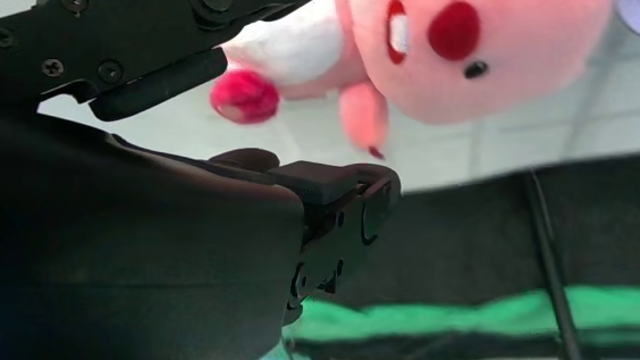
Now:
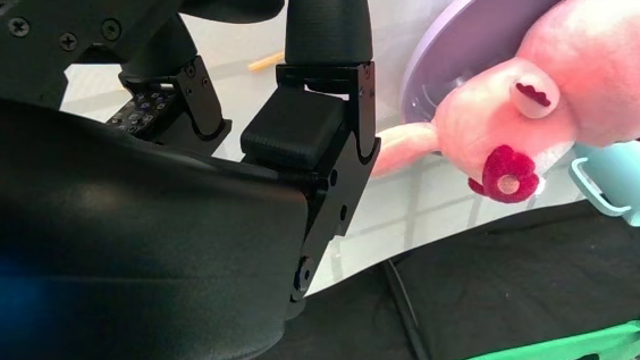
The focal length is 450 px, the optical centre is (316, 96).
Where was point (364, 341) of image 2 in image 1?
[488, 243]
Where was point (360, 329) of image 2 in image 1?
[485, 231]
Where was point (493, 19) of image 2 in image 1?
out of view
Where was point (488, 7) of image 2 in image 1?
out of view
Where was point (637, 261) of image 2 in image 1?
out of view
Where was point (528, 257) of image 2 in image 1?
out of view
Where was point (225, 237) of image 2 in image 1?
on the gripper
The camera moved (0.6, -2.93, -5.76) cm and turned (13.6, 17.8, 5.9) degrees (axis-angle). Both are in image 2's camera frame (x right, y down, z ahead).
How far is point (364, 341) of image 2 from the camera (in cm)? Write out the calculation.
In image 1: (488, 243)
Lens distortion: small
With the camera's turn undone = (488, 243) rotated by (-13.6, -17.8, -5.9) degrees = (370, 345)
Shift in x = 370 - 364 = 6 px, too small to triangulate
Depth by eye ~ 83.4 cm
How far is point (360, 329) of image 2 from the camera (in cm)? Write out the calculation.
In image 1: (485, 231)
Lens distortion: small
With the camera's turn undone = (485, 231) rotated by (-13.6, -17.8, -5.9) degrees = (365, 332)
Shift in x = 365 - 360 = 5 px, too small to triangulate
Depth by eye ~ 85.0 cm
